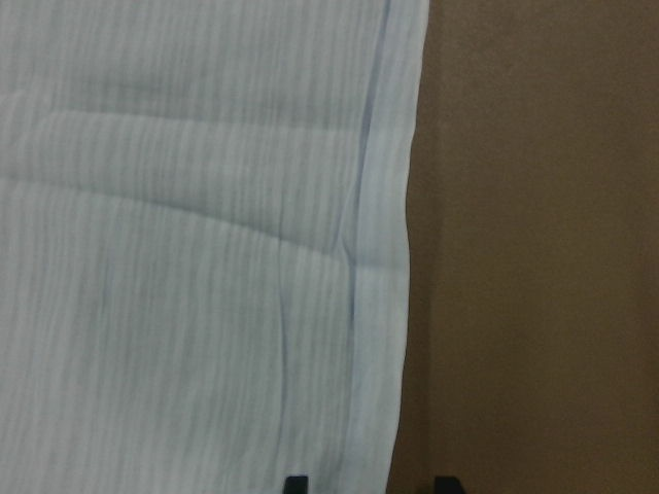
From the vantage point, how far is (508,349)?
0.159m

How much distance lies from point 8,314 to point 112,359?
1.51 inches

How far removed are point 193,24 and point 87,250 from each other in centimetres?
8.7

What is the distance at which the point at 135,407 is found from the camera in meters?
0.156

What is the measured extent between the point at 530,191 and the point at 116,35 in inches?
6.09

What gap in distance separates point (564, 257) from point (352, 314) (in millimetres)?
75

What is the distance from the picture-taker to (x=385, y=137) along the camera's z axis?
164mm

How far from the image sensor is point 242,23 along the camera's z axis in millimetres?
168

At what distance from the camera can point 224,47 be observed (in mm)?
167

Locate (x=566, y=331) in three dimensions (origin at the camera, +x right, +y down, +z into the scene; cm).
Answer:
(7.9, 2.9, 15.9)

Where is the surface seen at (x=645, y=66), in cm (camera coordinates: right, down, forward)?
(11.2, -6.4, 16.9)

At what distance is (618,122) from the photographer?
0.167 metres

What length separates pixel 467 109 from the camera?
6.57 inches

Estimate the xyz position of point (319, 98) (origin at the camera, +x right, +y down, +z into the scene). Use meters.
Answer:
(-0.004, -0.051, 0.165)

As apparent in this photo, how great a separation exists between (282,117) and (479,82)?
0.070 m

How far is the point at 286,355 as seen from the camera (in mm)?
157

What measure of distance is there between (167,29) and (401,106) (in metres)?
0.087

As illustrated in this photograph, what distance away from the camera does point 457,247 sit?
0.532 feet
